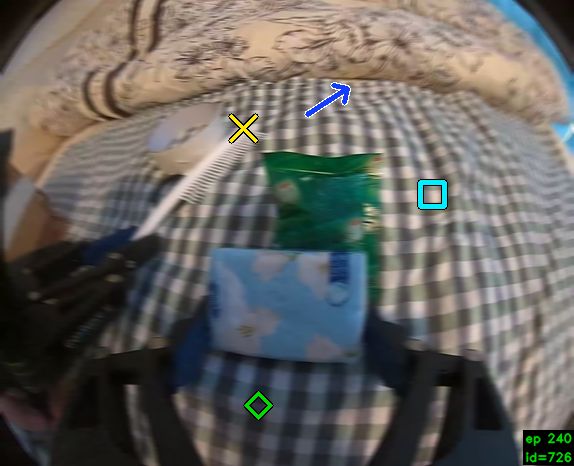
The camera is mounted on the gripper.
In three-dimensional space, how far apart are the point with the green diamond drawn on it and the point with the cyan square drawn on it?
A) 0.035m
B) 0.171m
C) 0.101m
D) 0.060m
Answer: B)
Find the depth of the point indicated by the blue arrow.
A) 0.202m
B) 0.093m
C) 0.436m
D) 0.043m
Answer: A)
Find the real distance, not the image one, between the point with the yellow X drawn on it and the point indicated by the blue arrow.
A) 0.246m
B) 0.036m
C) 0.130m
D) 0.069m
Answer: C)
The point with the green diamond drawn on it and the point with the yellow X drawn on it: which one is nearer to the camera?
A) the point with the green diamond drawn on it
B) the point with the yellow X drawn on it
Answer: A)
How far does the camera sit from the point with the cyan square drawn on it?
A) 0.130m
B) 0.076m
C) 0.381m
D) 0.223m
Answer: A)
